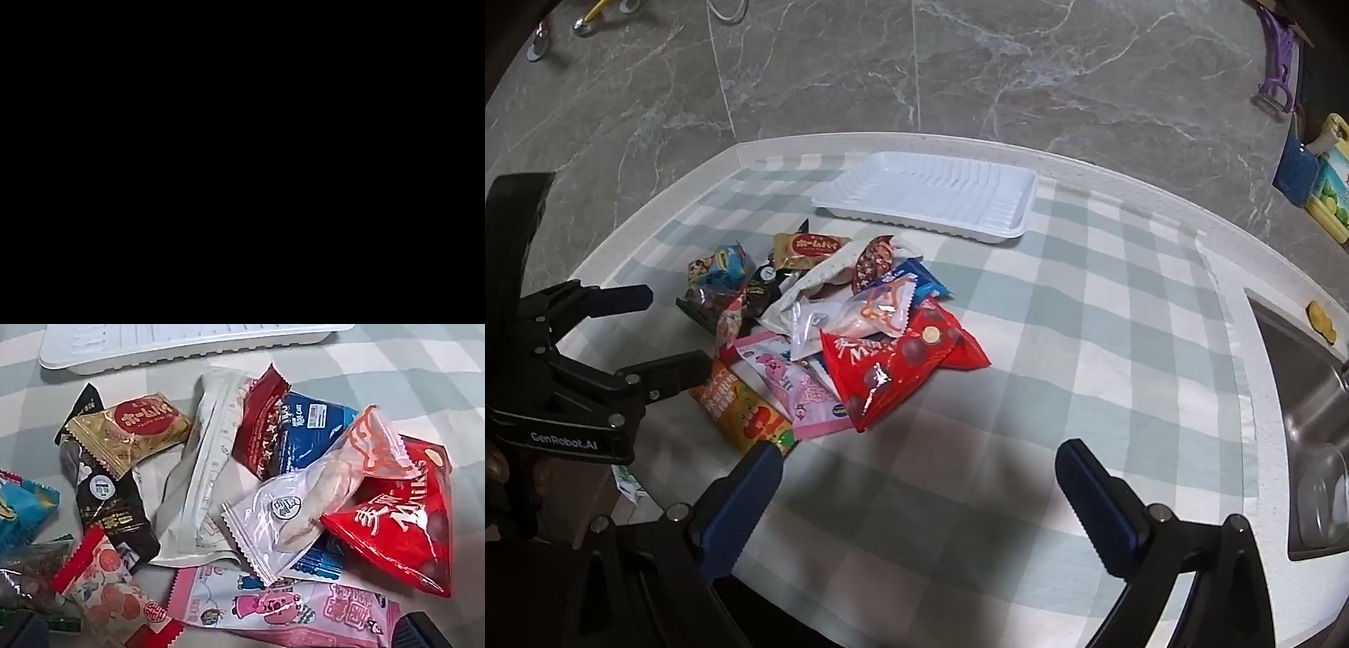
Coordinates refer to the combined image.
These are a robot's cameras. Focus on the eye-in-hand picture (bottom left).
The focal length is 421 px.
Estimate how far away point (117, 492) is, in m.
0.22
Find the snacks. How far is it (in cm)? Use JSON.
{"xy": [205, 510], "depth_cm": 21.1}
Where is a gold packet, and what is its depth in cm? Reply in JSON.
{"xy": [131, 428], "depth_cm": 23.9}
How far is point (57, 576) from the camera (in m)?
0.20
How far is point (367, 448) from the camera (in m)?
0.21
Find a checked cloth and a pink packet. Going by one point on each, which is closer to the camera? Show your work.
Checked cloth: pixel (470, 415), depth ~ 29.4 cm
Pink packet: pixel (293, 612), depth ~ 18.6 cm
Depths: 18.6 < 29.4
Answer: pink packet
